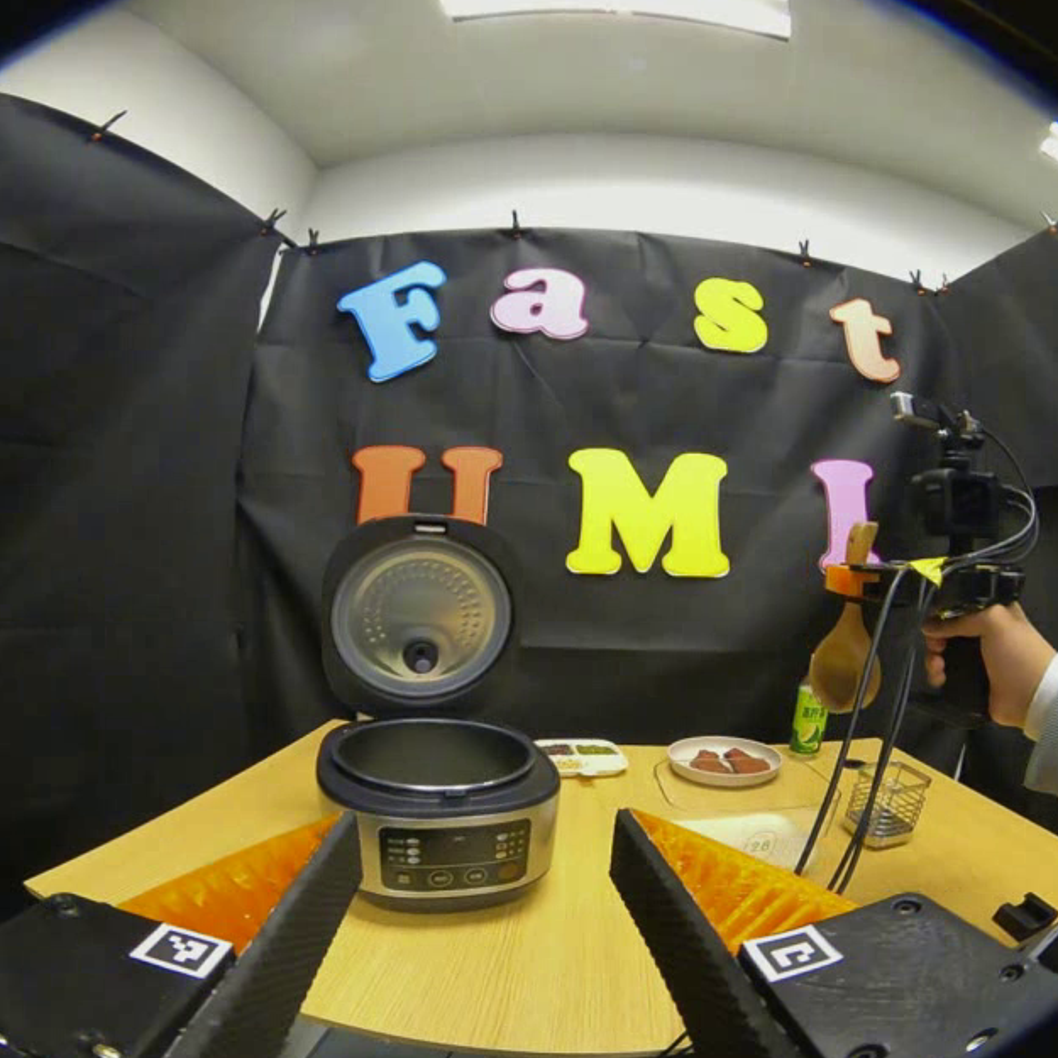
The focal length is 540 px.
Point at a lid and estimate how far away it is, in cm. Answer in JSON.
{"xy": [417, 583], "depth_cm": 53.8}
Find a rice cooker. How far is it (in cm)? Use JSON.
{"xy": [447, 786], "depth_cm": 40.5}
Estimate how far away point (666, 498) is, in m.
1.054
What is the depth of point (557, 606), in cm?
105.8
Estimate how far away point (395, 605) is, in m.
0.543
